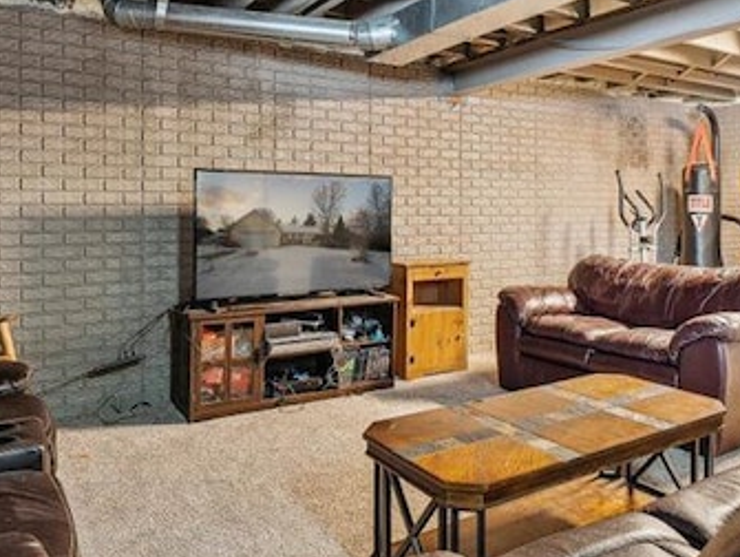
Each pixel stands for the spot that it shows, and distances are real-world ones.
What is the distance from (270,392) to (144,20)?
230 cm

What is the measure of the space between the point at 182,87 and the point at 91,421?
209 centimetres

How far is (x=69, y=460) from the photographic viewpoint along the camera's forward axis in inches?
143

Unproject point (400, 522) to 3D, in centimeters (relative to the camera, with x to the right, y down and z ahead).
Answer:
(14, 97, 278)

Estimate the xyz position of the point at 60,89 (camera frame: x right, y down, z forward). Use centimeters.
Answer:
(-176, -112, 414)

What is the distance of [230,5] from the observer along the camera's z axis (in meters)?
4.25

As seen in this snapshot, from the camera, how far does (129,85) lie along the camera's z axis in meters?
4.29

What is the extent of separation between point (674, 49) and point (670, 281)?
6.62 feet

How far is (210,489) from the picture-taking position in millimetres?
3169

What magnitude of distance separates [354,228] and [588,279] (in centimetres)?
168

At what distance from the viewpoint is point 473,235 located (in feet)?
18.2

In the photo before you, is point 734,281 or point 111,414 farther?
point 111,414

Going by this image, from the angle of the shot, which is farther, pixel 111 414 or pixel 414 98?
pixel 414 98

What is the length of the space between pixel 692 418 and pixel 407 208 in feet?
10.5

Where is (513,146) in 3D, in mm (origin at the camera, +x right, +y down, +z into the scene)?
(1265, -1158, 5670)

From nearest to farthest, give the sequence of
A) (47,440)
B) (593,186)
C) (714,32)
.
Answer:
(47,440), (714,32), (593,186)

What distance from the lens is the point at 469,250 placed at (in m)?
5.54

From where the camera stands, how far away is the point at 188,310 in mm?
4238

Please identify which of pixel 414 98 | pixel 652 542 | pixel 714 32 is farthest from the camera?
pixel 414 98

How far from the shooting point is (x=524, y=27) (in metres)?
4.34

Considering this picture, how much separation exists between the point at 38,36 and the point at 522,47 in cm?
298

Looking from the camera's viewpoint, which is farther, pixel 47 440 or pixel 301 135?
pixel 301 135

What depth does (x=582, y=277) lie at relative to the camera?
466cm
